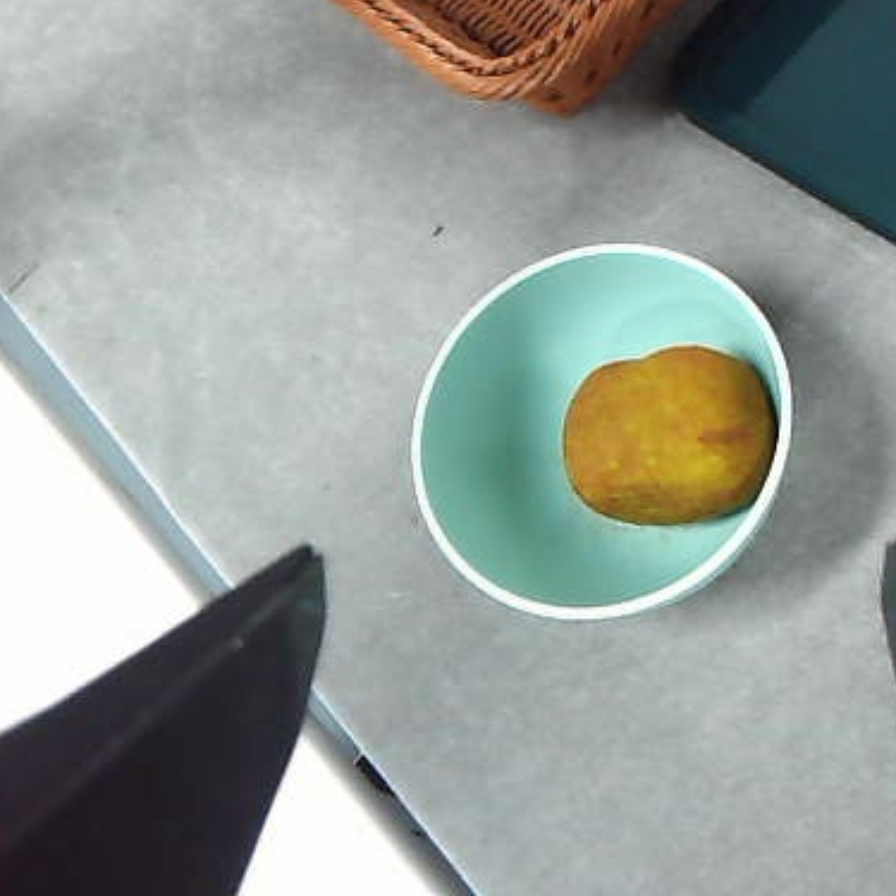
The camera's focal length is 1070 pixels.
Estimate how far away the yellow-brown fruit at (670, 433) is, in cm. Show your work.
Real span ≈ 5.5 cm
Edges: (670, 347), (670, 524)
Span in pixels = 524 − 347 = 177 px
Distance from the camera = focal length × real span ÷ span in pixels = 1070 × 5.5 ÷ 177 = 33.2 cm
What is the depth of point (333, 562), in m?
0.393
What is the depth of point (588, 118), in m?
0.442
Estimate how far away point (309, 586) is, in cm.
11.7
